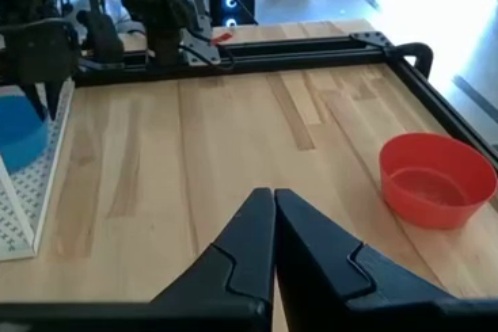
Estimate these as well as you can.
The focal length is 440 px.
Input: With pixel columns counted from the left edge, is the centre column minus the red bowl at [440, 182]'s column negative or positive?
[A] positive [B] negative
Output: B
Input: If someone blew on the red bowl at [440, 182] from the side facing away from the middle of the photo, which way would it drift in the image, right or left?
[A] right [B] left
Output: B
